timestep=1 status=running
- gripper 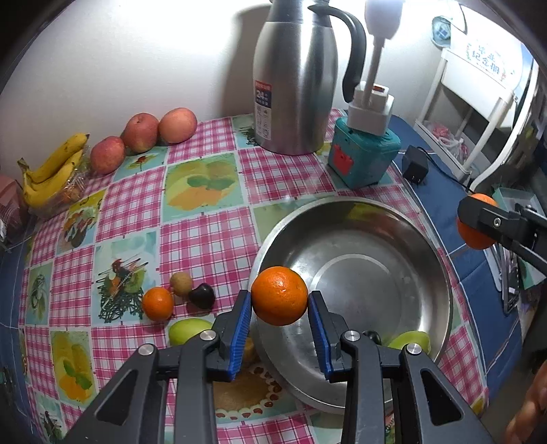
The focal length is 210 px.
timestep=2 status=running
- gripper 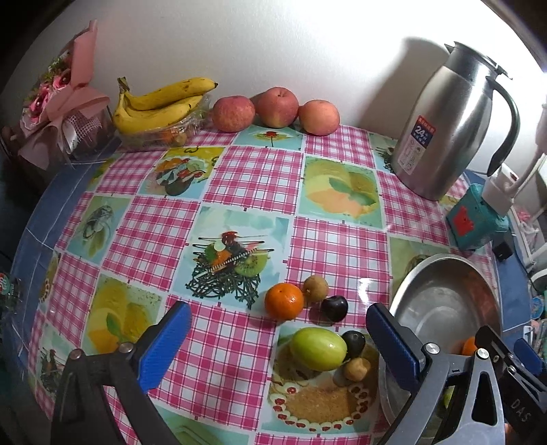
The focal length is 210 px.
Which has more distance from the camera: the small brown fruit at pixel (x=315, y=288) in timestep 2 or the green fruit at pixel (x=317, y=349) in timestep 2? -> small brown fruit
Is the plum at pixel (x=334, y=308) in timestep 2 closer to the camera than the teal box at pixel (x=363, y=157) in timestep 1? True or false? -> True
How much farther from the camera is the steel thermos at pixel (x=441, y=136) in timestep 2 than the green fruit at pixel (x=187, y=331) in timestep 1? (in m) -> 0.038
